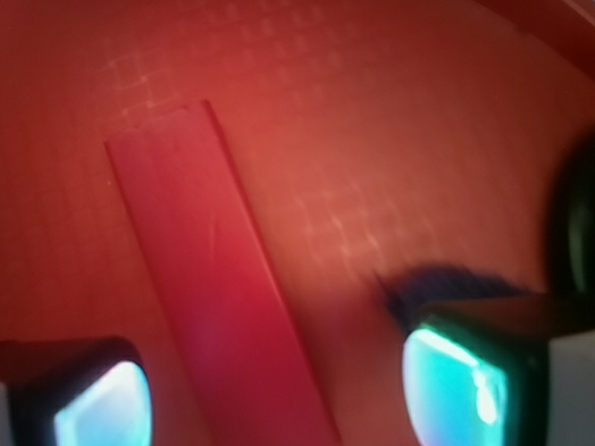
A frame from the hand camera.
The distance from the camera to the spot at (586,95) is 109 millimetres.
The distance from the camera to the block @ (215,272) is 83 millimetres.
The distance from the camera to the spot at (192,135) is 85 millimetres.
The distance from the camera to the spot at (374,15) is 109 millimetres.
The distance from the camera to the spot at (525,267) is 102 millimetres.
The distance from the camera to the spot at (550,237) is 103 millimetres.
